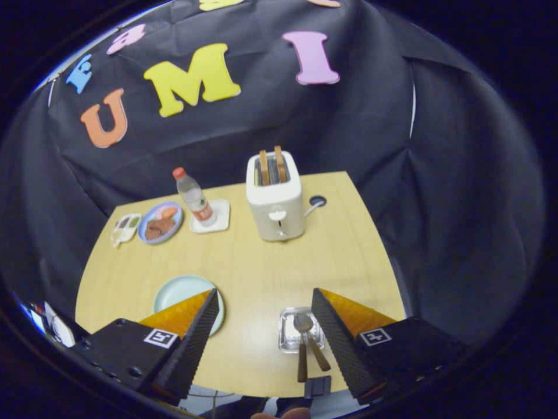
Q: Please report the distance between the lens and the toaster at column 275, row 201. (in m) Round it.
A: 0.38 metres
Q: Camera-to-spot at column 273, row 223 range (m)? Round it.
A: 0.42 metres
Q: From where the camera sits, does the spot at column 386, row 127 lie nearer than the spot at column 279, row 245?
A: No
Q: Quick sanity check: the spot at column 217, row 345 more than 0.2 metres out from the camera?
A: Yes
Q: Depth comparison between the spot at column 221, row 271 and the spot at column 375, row 202: which is farther?
A: The spot at column 375, row 202
